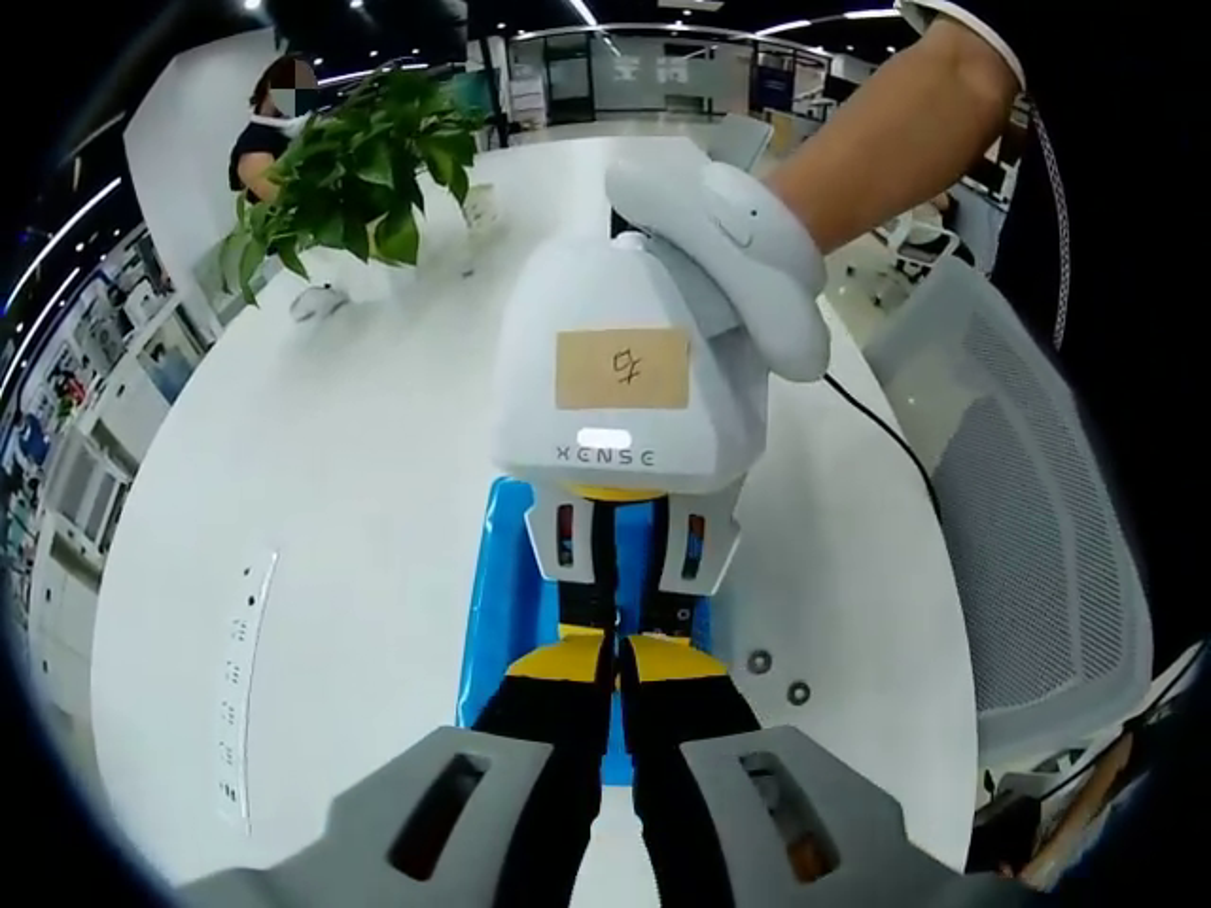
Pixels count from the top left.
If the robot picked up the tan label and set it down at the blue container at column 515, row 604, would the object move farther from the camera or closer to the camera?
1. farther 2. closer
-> 1
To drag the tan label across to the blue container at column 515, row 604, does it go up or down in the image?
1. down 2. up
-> 1
